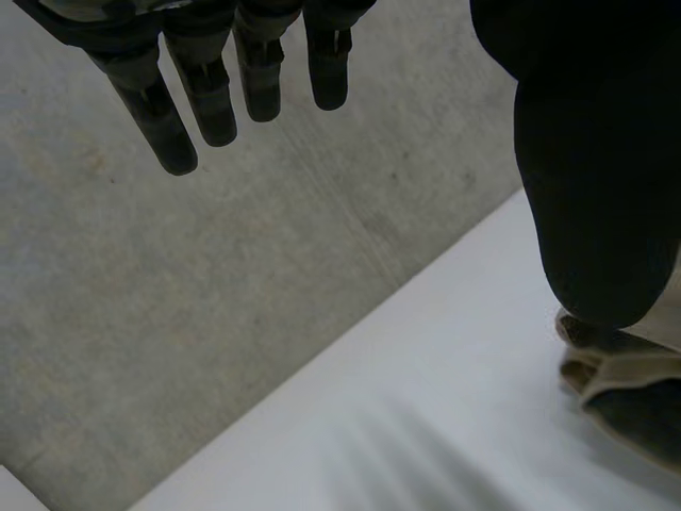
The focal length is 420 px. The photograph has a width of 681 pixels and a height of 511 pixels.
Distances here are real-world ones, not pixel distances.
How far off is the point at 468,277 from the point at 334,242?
209mm

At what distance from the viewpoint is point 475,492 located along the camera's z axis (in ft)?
0.966

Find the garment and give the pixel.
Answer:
(623,362)

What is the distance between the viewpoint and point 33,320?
54.1cm

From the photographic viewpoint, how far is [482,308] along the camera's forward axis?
47.5 centimetres

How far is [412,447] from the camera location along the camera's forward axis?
369 mm

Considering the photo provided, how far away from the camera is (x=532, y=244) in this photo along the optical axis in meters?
0.523

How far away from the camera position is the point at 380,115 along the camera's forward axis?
2.164 ft

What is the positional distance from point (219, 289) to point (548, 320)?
0.428m

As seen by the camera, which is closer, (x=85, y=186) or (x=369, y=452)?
(x=369, y=452)

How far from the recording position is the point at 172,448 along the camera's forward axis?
1.953 feet

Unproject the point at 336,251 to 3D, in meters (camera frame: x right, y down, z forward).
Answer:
(-0.007, -0.011, 0.650)

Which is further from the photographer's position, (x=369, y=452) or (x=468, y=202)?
(x=468, y=202)

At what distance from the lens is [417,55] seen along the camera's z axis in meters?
0.673

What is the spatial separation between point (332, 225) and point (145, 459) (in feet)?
1.415

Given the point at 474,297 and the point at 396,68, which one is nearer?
the point at 474,297

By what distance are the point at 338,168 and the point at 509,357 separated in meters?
0.382

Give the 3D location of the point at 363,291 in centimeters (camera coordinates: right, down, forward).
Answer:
(3.5, 5.1, 66.5)
